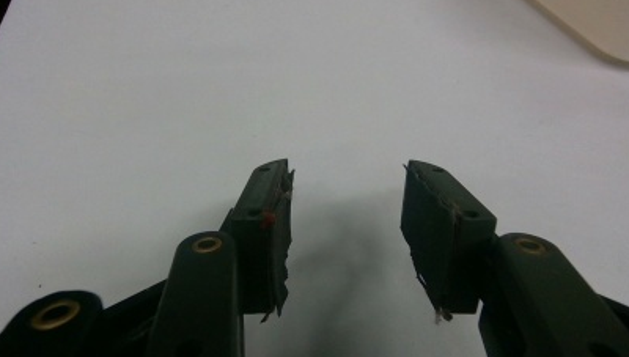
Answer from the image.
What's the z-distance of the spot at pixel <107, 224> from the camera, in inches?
about 5.0 in
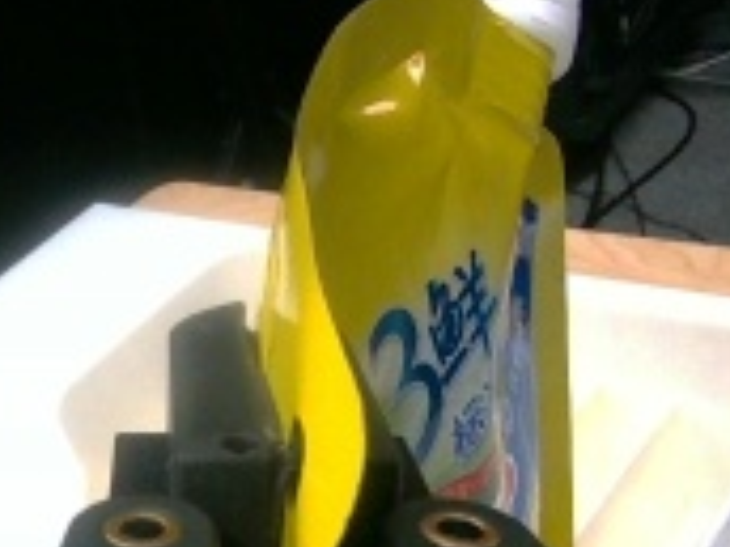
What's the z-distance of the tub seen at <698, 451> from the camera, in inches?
about 13.4 in
